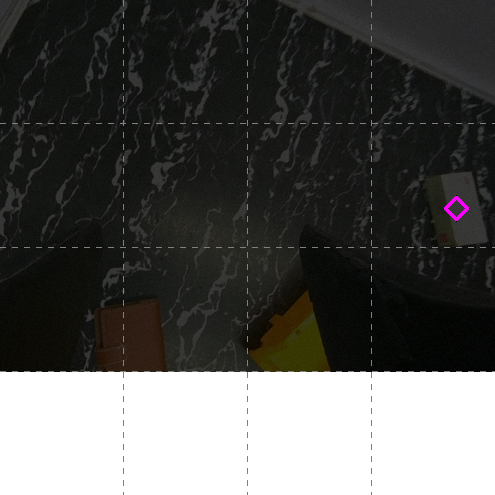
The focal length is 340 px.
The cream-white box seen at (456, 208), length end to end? 110 millimeters
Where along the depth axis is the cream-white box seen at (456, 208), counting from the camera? 505 millimeters
